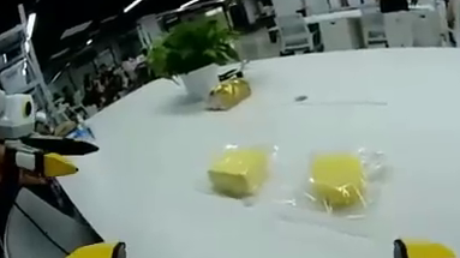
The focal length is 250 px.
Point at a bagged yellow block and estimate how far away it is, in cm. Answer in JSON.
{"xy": [239, 171], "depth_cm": 40.8}
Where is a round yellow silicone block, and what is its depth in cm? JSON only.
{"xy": [335, 173], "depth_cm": 33.9}
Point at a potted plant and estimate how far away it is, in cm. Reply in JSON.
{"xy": [197, 47], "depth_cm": 88.5}
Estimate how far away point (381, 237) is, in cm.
26.3
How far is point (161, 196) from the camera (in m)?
0.47
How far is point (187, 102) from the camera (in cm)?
104.1
